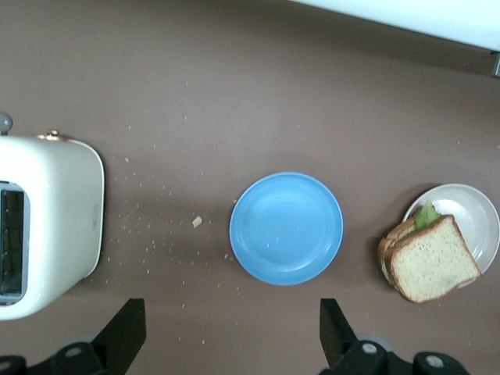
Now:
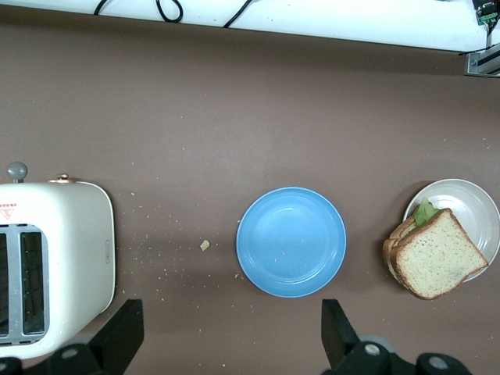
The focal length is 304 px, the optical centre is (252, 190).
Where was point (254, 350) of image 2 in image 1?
[235, 331]
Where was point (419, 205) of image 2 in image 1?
[421, 207]
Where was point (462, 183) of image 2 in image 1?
[469, 190]
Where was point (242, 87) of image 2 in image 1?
[255, 59]
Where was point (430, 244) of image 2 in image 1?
[428, 248]
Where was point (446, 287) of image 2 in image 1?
[436, 293]
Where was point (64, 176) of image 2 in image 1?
[54, 133]
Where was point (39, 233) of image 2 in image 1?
[21, 193]
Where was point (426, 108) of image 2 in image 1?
[445, 106]
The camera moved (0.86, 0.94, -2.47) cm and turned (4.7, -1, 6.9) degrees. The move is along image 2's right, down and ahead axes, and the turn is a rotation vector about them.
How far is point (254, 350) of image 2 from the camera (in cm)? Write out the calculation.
In image 1: (235, 331)
Lens distortion: small
With the camera's turn undone = (235, 331) rotated by (-4.7, 1, -6.9) degrees = (259, 363)
Shift in y = 363 - 350 = 13 px
Pixels from centre = 363 - 190 = 173 px
Depth = (focal length * move down - pixels from centre * move ahead) / shift = (304 * 0.94 - 173 * (-2.47)) / 13 = (285.76 - (-427.31)) / 13 = 713.07 / 13 = 54.9 cm
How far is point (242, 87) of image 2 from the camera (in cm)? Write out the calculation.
In image 1: (255, 59)
Lens distortion: small
With the camera's turn undone = (255, 59) rotated by (-4.7, 1, -6.9) degrees = (246, 88)
Shift in x = 246 - 242 = 4 px, too small to triangulate
Estimated depth ~ 55.1 cm
